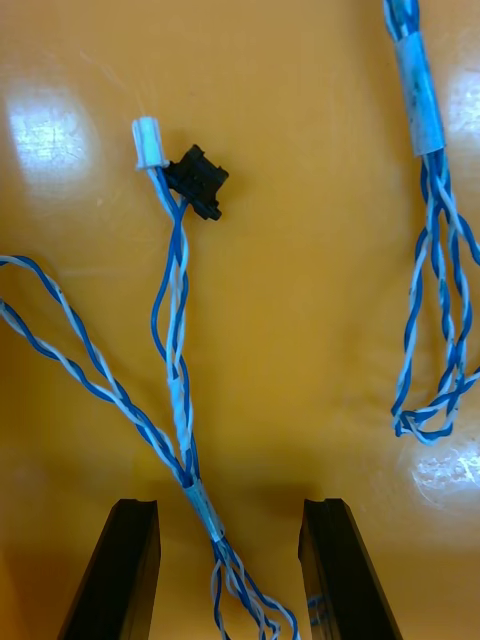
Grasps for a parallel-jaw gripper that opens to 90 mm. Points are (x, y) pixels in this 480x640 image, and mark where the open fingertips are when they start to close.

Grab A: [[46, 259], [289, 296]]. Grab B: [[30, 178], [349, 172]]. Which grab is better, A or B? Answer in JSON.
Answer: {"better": "B", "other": "misses"}

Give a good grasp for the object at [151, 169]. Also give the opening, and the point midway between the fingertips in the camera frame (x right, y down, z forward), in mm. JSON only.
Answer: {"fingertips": [[96, 140], [265, 199]], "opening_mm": 35, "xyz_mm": [-10, -30, 78]}

